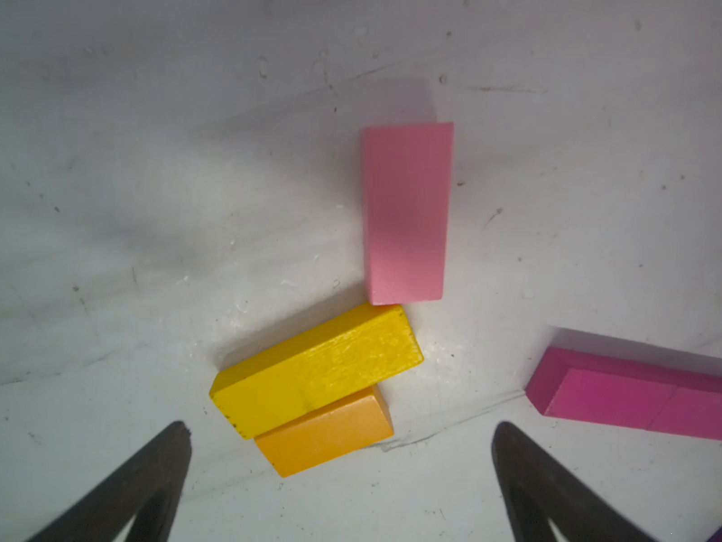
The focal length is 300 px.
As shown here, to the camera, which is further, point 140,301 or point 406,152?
point 140,301

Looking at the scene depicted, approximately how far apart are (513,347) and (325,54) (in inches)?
5.61

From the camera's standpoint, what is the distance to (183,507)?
6.71 inches

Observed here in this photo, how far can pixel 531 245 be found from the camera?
132 millimetres

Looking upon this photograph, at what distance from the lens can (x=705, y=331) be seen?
16.1 centimetres

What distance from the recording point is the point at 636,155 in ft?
0.40

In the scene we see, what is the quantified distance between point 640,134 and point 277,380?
16.8cm

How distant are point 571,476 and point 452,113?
0.10 m

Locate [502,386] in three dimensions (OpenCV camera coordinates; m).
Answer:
(0.072, 0.055, 0.161)

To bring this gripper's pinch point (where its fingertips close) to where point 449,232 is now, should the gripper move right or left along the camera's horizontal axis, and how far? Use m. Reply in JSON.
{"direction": "right", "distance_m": 0.041}

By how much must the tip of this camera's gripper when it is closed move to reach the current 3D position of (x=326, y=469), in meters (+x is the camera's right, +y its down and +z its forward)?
(-0.015, 0.055, 0.075)

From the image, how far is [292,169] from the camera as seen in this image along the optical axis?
0.11 m

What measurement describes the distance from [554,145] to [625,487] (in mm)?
216

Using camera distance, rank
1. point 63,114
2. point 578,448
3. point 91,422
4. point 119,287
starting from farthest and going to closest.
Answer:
1. point 578,448
2. point 91,422
3. point 119,287
4. point 63,114

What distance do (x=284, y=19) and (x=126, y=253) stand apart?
98 millimetres

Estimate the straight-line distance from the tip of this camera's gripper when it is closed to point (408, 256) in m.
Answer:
0.06

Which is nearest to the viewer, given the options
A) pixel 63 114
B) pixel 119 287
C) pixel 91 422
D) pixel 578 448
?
pixel 63 114

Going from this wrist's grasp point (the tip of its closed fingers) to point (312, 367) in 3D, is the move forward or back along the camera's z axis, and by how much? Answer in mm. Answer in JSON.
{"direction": "forward", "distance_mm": 33}

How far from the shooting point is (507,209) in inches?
4.89

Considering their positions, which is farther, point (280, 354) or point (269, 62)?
point (280, 354)

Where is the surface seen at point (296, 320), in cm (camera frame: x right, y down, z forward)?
(-2.9, 2.1, 13.5)

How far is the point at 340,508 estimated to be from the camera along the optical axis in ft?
0.60

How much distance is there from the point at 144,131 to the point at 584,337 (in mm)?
204

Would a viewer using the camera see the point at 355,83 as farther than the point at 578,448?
No

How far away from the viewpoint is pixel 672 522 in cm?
22.6

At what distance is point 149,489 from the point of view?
7.3 centimetres

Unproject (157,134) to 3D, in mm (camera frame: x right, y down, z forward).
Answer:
(-70, -44, 100)
